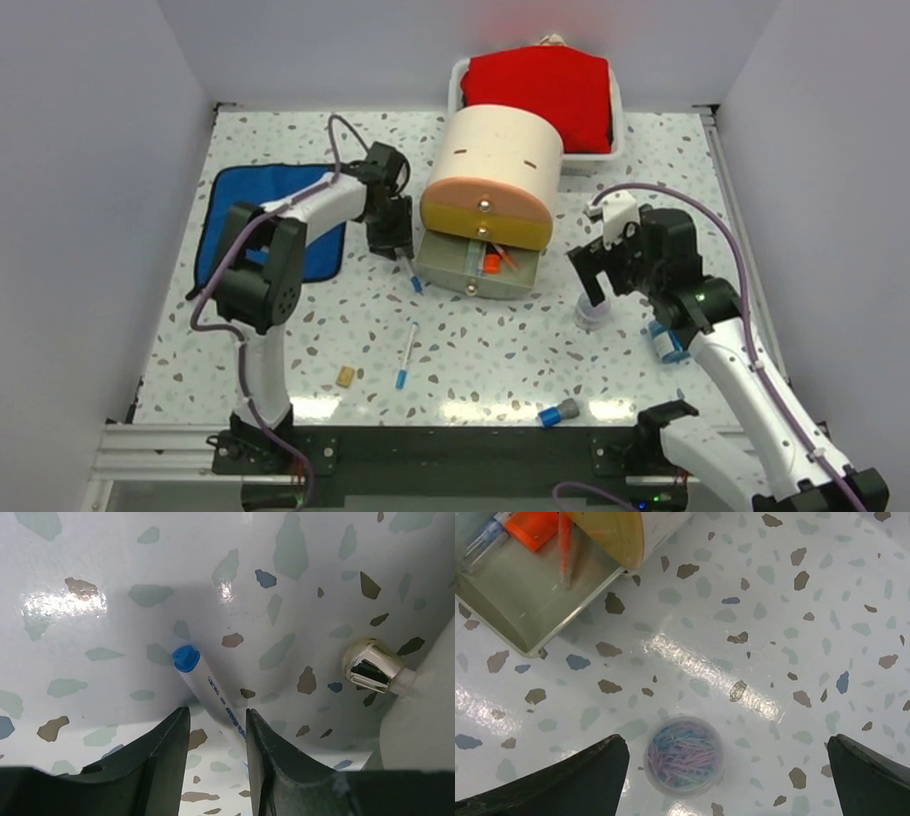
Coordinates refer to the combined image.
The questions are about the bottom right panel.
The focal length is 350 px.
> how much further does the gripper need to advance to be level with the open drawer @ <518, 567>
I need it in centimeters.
15.4 cm
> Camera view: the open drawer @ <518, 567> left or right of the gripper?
left
